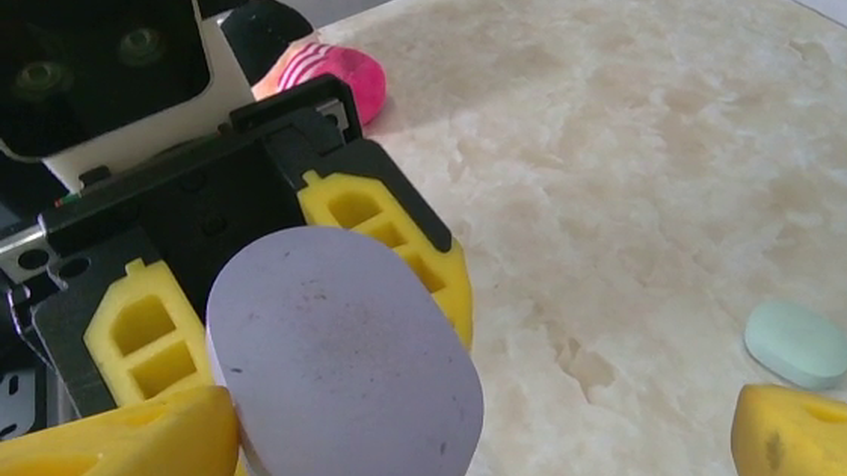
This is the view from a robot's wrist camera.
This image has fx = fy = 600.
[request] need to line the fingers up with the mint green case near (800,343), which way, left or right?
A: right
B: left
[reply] A
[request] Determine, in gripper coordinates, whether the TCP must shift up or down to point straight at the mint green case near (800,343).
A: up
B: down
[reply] B
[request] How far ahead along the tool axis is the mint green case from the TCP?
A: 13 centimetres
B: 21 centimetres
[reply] B
